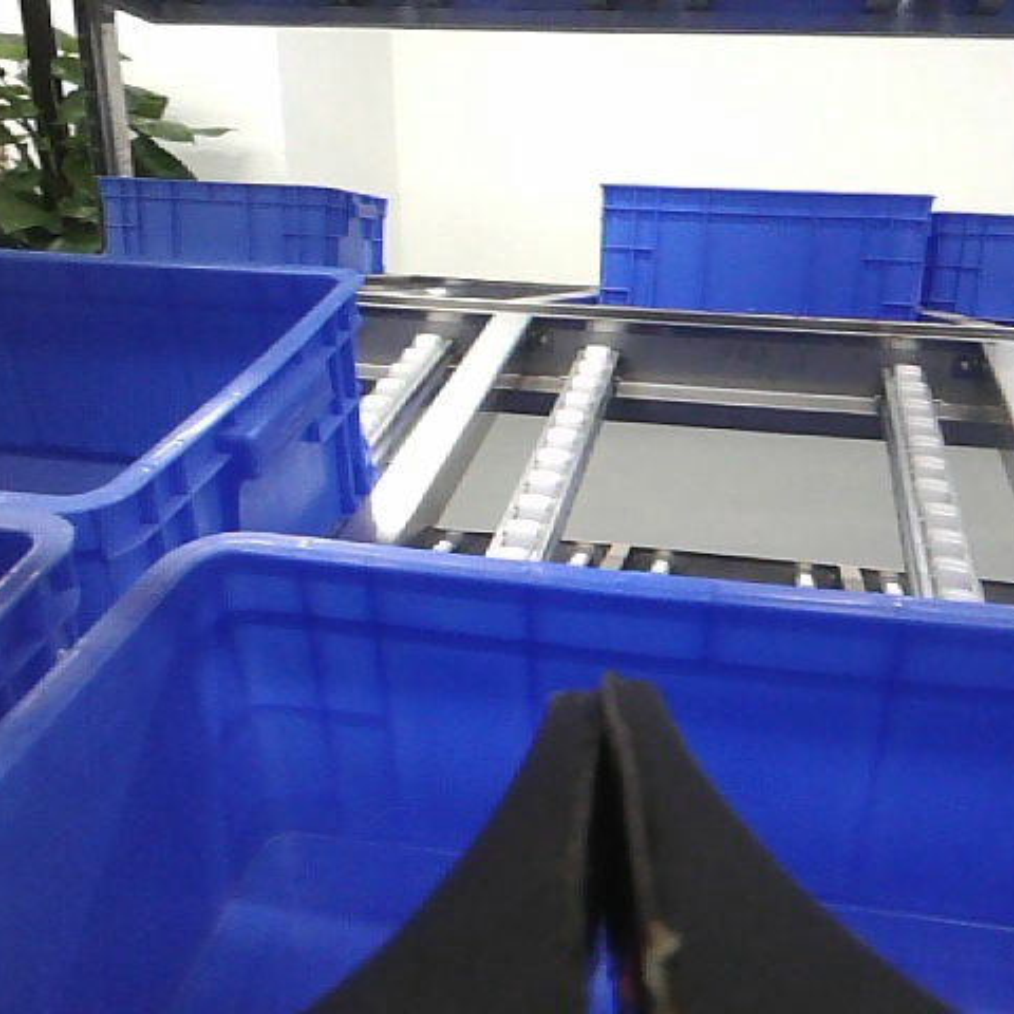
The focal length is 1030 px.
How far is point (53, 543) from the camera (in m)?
0.404
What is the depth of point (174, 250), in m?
1.686
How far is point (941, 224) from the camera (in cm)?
139.4
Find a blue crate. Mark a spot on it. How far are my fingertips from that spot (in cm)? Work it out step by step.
Where the fingertips would meet: pixel (604, 765), depth ≈ 11.7 cm
Blue crate: pixel (742, 252), depth ≈ 120.3 cm
Ahead = object depth - fingertip depth = 120.3 - 11.7 = 108.6 cm
Right of the fingertips ≈ 16.7 cm
Down from the fingertips ≈ -30.2 cm
Total distance = √(ahead² + right² + down²) = √(108.6² + 16.7² + (-30.2)²) = 114.0 cm
